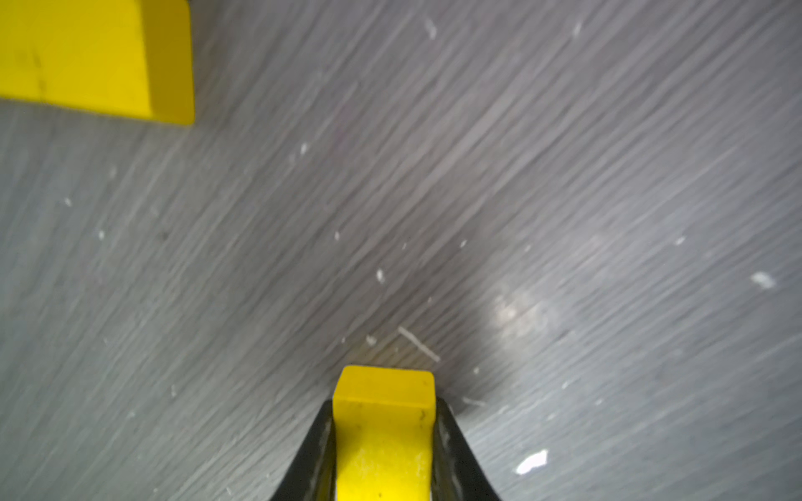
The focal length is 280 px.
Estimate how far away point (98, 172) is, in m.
0.09
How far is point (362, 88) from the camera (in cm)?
7.4
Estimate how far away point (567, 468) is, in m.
0.09
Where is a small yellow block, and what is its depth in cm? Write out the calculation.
Pixel: (385, 402)
Edges: (336, 433), (432, 433)
Span in the image = 432 − 336 = 96 px
True span ≈ 2.8 cm
Distance = focal length × true span / span in the image = 280 × 2.8 / 96 = 8.2 cm
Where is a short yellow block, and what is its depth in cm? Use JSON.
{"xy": [101, 56], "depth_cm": 6.5}
